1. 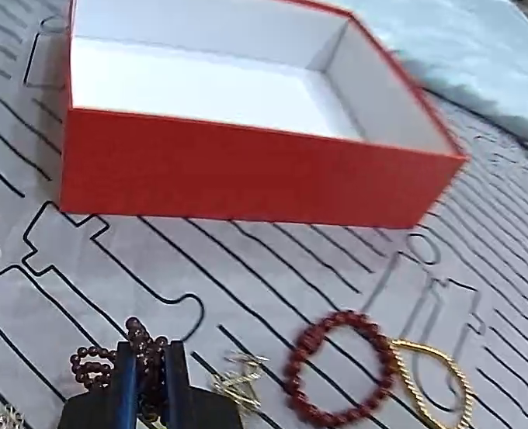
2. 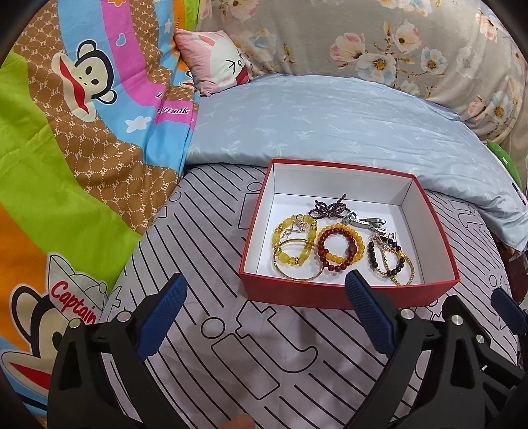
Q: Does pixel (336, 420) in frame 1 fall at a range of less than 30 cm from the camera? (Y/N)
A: Y
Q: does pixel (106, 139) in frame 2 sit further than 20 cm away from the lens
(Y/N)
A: Y
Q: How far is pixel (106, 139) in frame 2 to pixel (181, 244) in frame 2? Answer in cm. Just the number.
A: 25.8
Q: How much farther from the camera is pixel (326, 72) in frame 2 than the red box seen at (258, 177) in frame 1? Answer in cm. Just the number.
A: 59.0
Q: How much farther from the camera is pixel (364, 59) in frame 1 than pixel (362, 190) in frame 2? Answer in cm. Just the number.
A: 8.3
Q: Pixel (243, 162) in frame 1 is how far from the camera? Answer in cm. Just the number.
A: 22.3
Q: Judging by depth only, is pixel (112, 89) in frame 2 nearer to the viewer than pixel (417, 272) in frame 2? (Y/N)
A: N
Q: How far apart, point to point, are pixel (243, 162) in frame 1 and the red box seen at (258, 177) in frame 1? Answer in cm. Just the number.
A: 1.4
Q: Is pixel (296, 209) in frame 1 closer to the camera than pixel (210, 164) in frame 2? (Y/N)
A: Y
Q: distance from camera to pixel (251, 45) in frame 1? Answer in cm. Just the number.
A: 37.7
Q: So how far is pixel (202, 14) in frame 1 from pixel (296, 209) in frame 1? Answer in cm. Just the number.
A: 18.0
